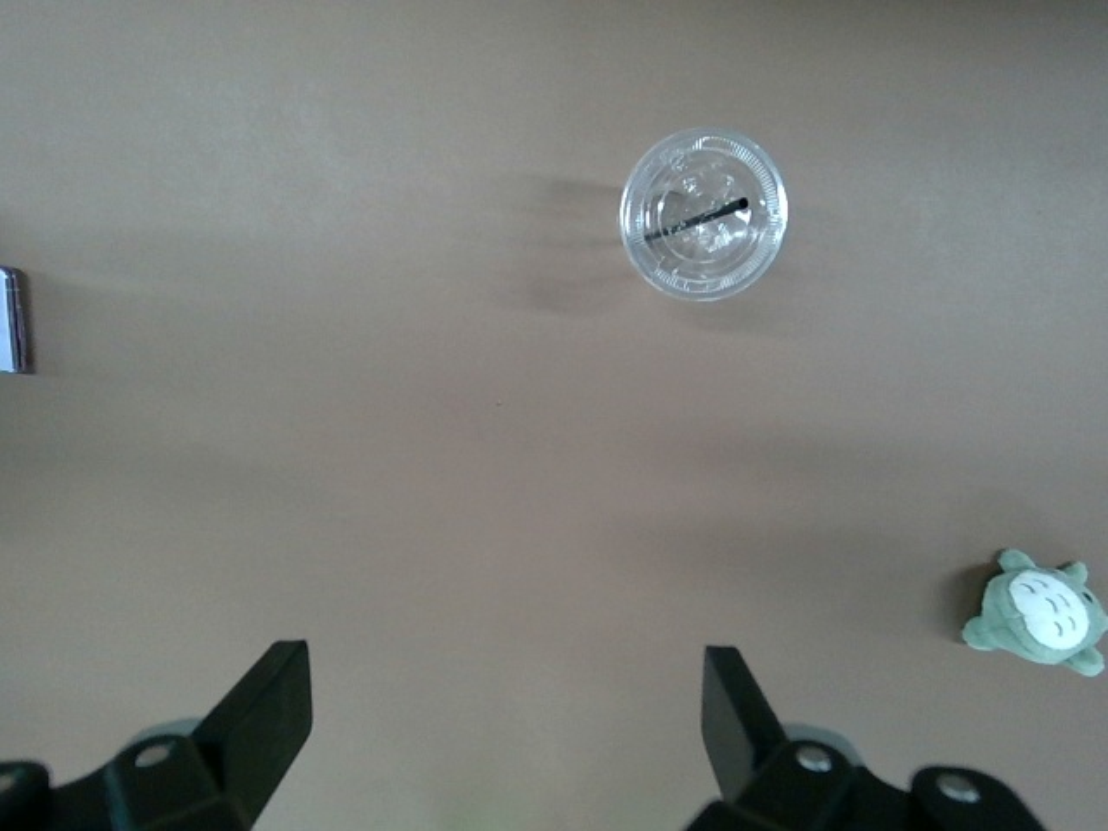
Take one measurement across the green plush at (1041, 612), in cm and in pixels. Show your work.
Physical size ≈ 7.6 cm
Edge pixels: (1030, 660), (1052, 571)
Apparent size = √((1052 - 1030)² + (660 - 571)²) = 92 px
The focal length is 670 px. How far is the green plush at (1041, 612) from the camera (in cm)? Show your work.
Depth = focal length · physical size / apparent size = 670 · 7.6 / 92 = 55.3 cm
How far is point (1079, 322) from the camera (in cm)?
53.6
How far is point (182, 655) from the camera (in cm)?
62.0
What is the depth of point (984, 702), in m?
0.610
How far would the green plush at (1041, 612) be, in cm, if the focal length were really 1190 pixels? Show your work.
Depth = focal length · physical size / apparent size = 1190 · 7.6 / 92 = 98.3 cm
